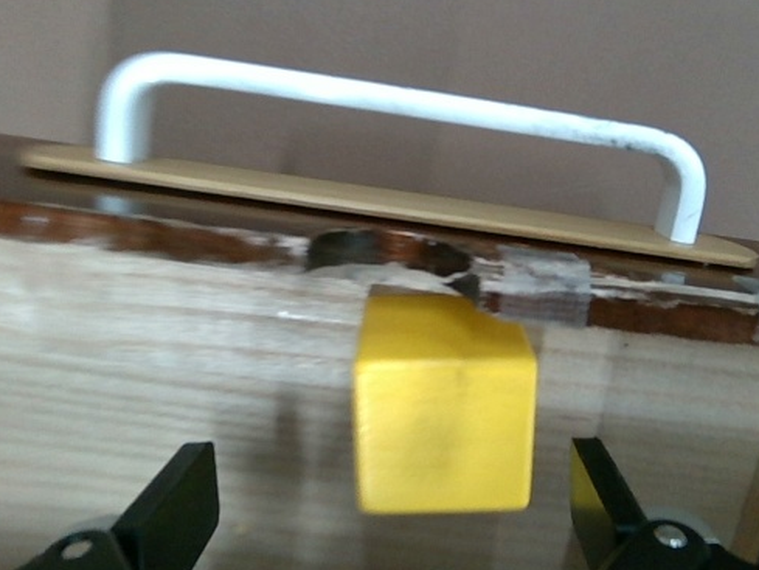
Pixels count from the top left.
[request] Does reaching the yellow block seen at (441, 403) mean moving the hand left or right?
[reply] Easy: right.
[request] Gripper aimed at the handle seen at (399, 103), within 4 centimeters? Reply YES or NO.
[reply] NO
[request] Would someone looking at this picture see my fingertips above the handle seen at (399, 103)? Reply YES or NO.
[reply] NO.
